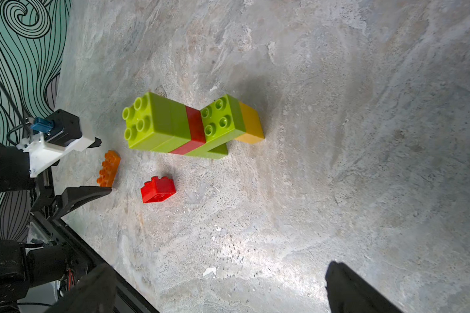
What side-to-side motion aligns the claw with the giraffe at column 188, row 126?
Around 25 millimeters to the left.
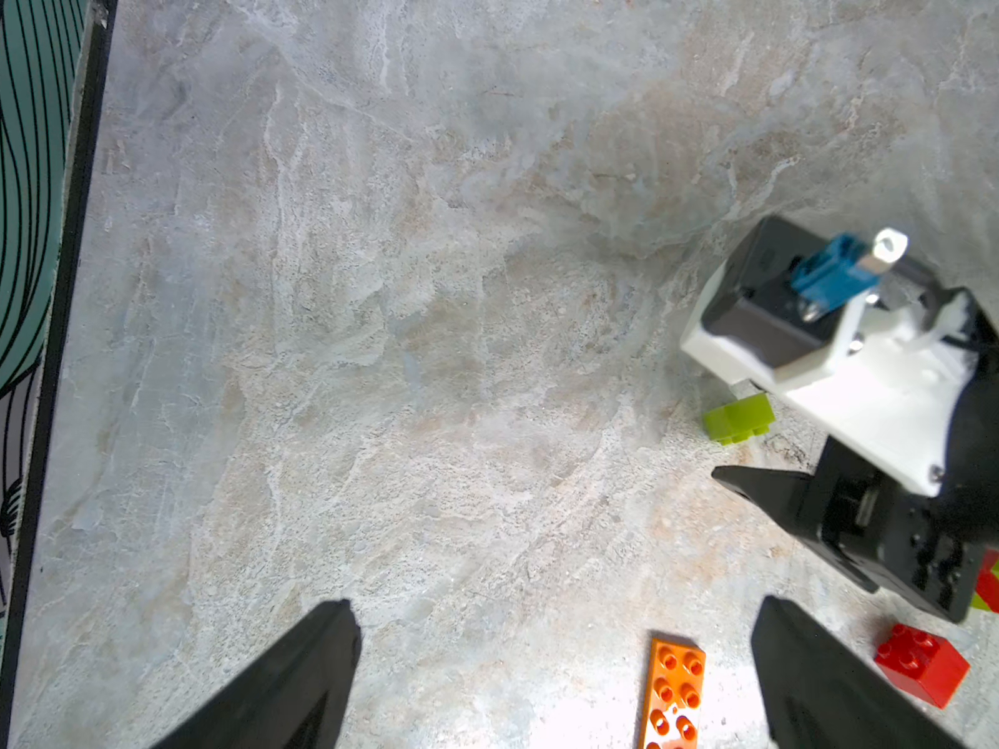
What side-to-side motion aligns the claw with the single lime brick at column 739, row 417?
Around 123 millimeters to the right.
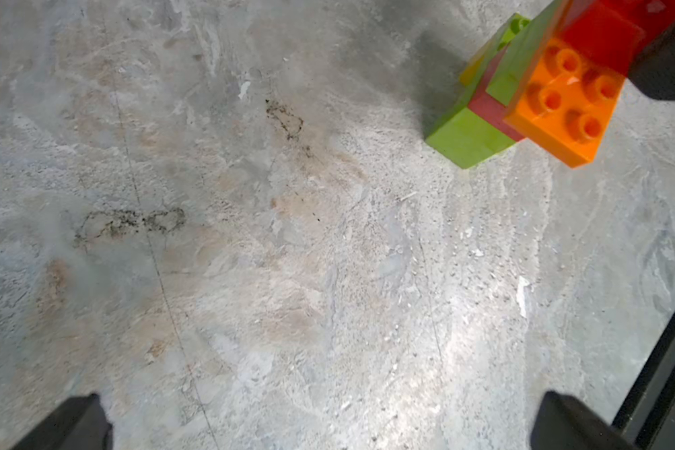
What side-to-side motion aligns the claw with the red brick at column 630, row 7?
Around 106 millimeters to the right.
